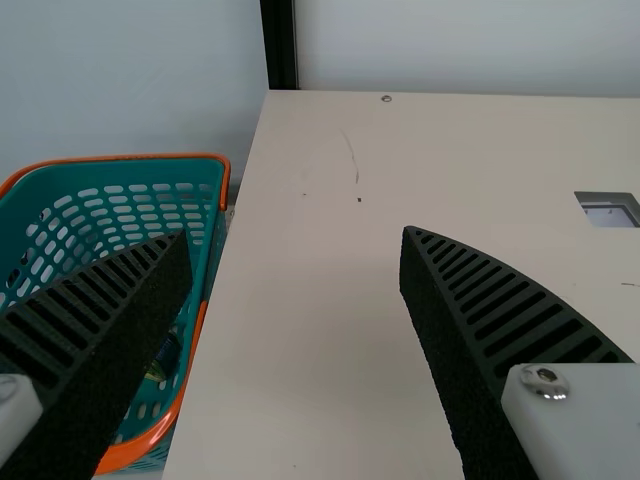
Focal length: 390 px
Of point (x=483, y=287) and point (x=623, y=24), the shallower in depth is point (x=483, y=287).
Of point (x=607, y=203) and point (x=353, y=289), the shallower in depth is point (x=353, y=289).
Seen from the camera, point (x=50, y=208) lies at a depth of 51 cm.
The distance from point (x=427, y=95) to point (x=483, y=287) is 50 cm.
